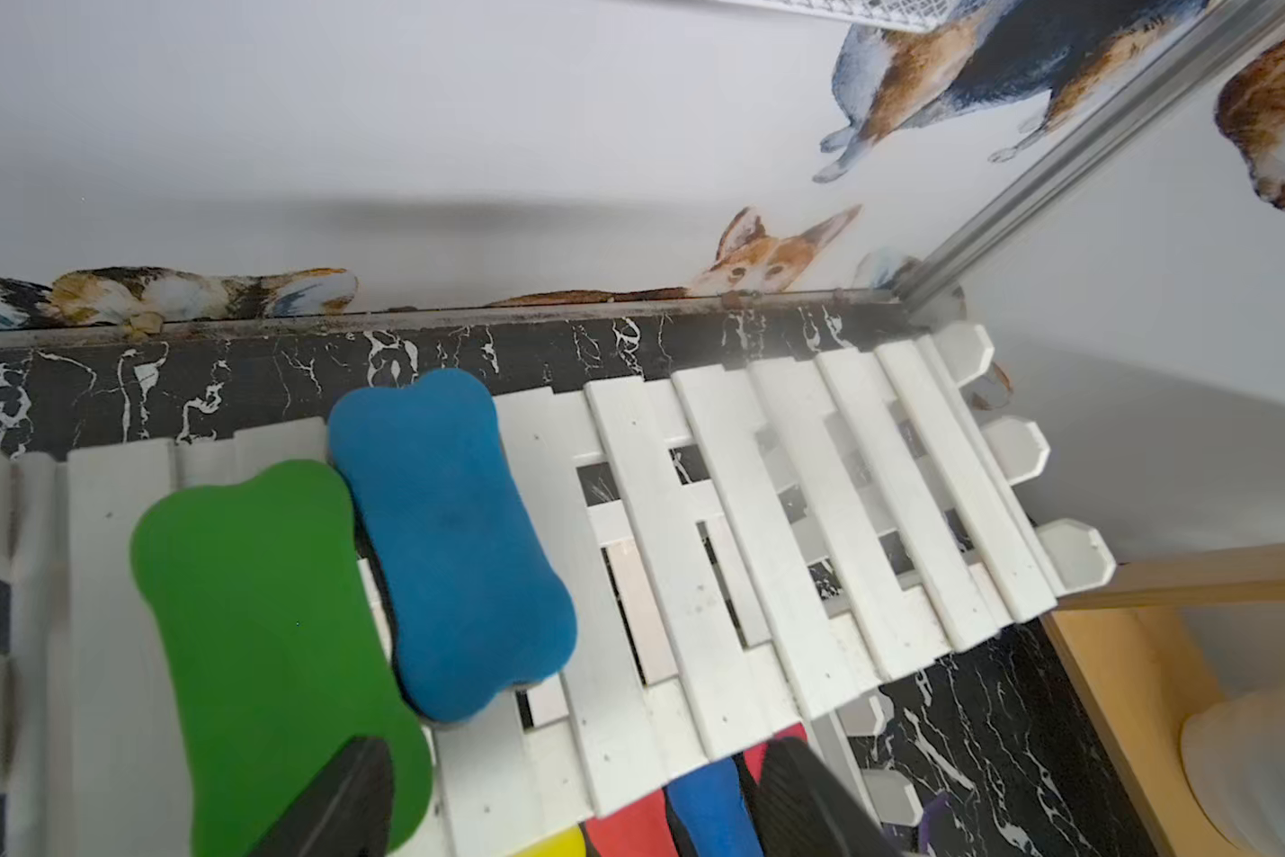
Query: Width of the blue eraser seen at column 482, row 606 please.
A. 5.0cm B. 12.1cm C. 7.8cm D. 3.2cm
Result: D
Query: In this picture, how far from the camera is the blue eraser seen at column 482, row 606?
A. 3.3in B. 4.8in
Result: B
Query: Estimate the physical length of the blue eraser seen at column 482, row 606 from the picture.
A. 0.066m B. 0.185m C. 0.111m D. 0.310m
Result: A
